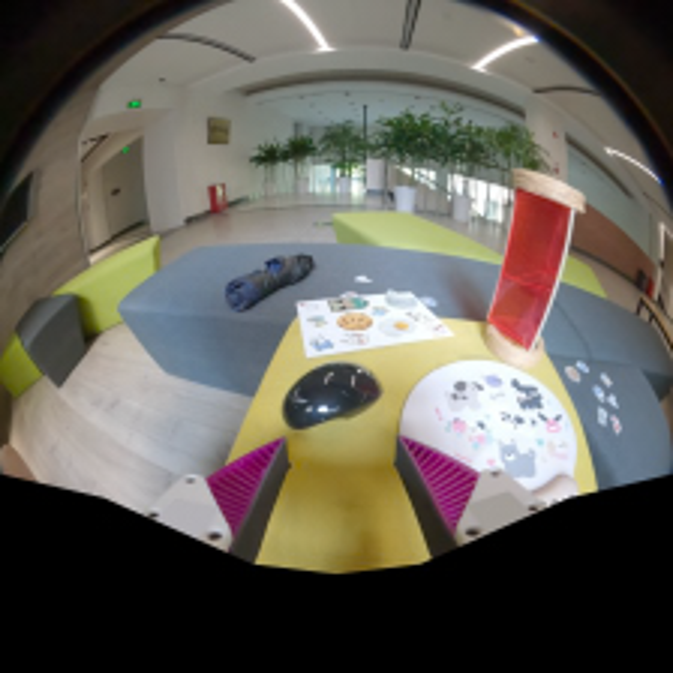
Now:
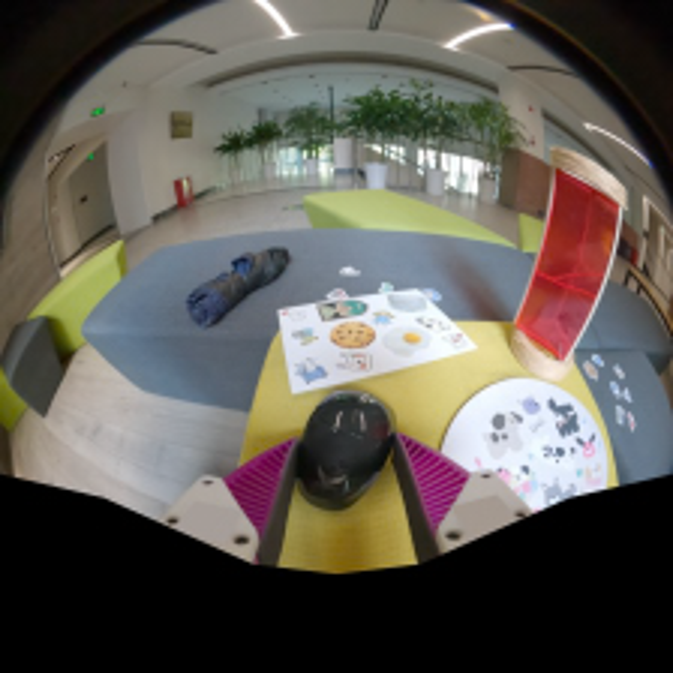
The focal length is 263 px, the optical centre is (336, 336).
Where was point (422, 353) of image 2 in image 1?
[407, 335]
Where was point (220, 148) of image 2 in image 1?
[256, 159]
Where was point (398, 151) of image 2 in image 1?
[427, 175]
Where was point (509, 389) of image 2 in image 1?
[475, 366]
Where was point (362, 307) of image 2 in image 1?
[363, 303]
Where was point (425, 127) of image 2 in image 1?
[453, 152]
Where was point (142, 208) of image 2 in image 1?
[176, 209]
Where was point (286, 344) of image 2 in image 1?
[303, 325]
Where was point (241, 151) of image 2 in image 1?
[276, 164]
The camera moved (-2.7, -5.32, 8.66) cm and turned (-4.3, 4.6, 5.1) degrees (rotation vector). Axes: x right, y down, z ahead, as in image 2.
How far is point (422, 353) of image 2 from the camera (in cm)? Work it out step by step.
Same point in image 1: (407, 335)
Lens distortion: small
Corrected for the turn = (407, 335) rotated by (4.3, -4.6, -5.1) degrees = (384, 310)
Disparity in y = 310 - 353 = -43 px
Pixels from centre = 310 - 336 = -26 px
Depth = (focal length × move down - pixels from centre × move ahead) / disparity = (263 × (-5.32) - (-26) × 8.66) / (-43) = (-1399.16 - (-225.16)) / (-43) = -1174 / (-43) = 27.3 cm
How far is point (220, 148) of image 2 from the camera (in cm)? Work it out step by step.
Same point in image 1: (256, 159)
Lens distortion: too large to triangulate
Estimated depth ≈ 422.4 cm
